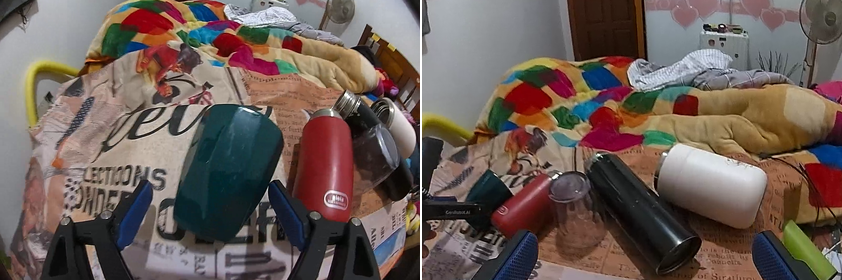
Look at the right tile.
**Do you know how wide the black flask at pixel (642, 212) is? (Unit: centimeters)**
5.8 cm.

**How far is the colourful blanket at pixel (650, 107) located from the black flask at pixel (642, 212)? (Unit: centimeters)**
57.0 cm.

**Please tell me the depth of the black flask at pixel (642, 212) as seen from the camera. (Unit: centimeters)**
28.7 cm.

